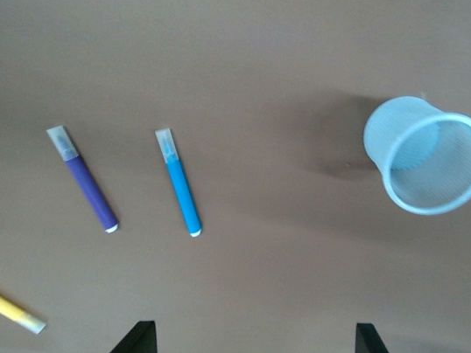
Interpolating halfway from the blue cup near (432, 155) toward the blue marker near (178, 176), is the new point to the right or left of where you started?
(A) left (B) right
(A) left
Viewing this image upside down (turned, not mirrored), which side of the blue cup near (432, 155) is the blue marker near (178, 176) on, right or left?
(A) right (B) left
(A) right
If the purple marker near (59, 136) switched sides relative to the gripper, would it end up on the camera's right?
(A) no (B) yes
(B) yes
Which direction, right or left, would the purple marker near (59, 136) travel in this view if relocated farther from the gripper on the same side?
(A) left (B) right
(A) left
